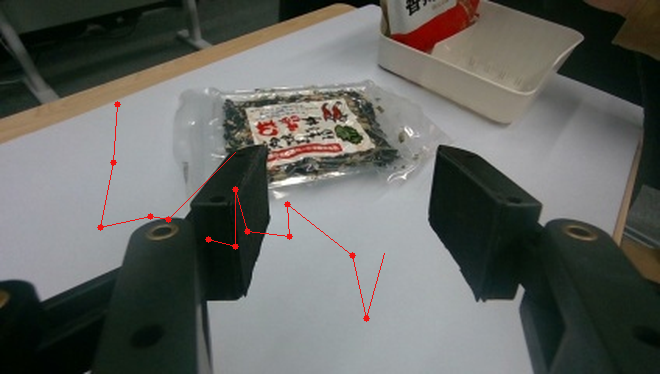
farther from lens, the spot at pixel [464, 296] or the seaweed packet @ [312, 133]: the seaweed packet @ [312, 133]
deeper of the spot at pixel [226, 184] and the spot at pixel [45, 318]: the spot at pixel [226, 184]
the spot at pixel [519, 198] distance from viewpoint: 79 mm
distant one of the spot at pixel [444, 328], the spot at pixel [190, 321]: the spot at pixel [444, 328]
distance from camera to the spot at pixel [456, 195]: 96 mm
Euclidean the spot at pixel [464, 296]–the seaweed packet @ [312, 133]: 212 mm
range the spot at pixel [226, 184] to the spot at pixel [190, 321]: 39 mm
